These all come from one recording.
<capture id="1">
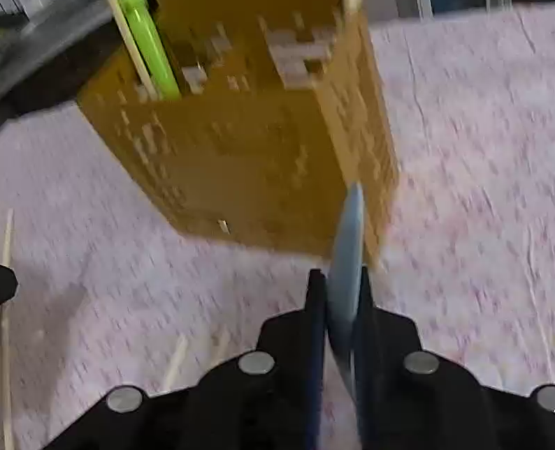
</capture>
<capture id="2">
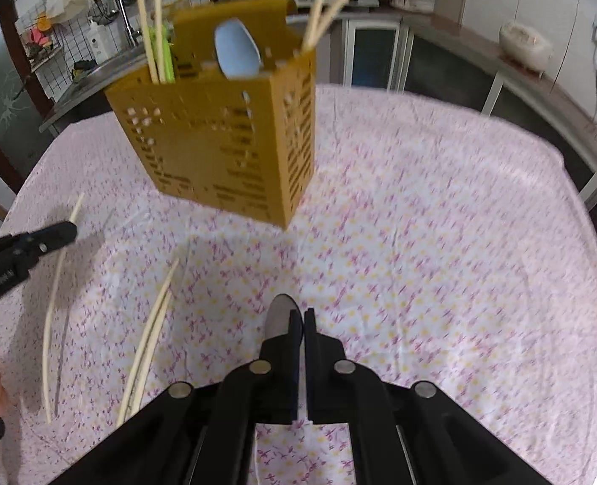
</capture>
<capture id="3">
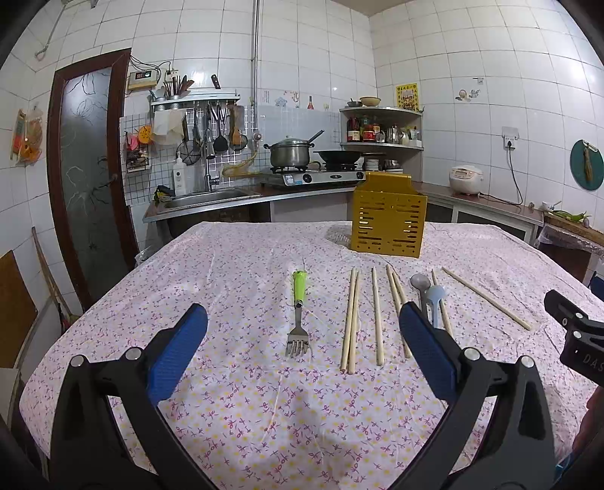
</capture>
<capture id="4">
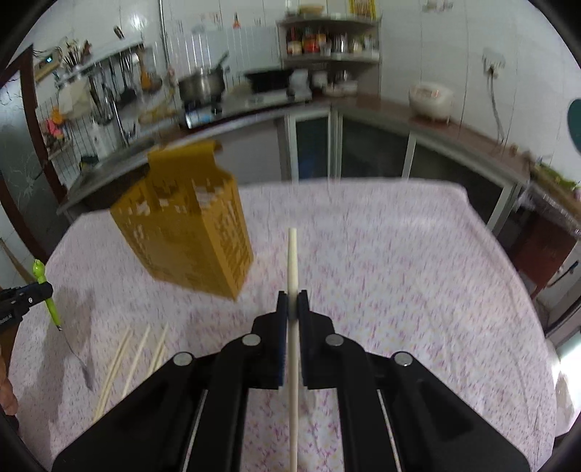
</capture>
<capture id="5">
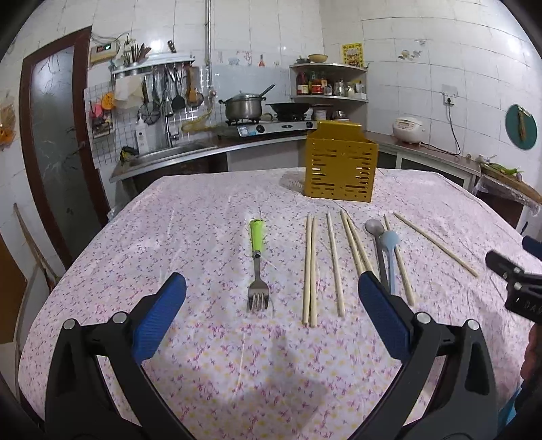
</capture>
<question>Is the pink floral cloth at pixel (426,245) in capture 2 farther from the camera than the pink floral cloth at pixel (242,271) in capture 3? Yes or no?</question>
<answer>No</answer>
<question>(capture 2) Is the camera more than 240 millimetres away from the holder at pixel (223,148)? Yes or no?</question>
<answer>No</answer>
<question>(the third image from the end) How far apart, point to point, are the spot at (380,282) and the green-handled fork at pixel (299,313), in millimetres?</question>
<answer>About 152 millimetres</answer>
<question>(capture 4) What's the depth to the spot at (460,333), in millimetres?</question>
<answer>About 194 millimetres</answer>
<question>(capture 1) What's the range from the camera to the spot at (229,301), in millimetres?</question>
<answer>About 266 millimetres</answer>
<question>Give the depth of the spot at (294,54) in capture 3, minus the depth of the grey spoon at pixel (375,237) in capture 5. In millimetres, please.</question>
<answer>1144 millimetres</answer>
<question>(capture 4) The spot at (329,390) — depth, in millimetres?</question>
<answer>About 178 millimetres</answer>
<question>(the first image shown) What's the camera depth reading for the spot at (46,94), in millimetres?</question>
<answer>About 904 millimetres</answer>
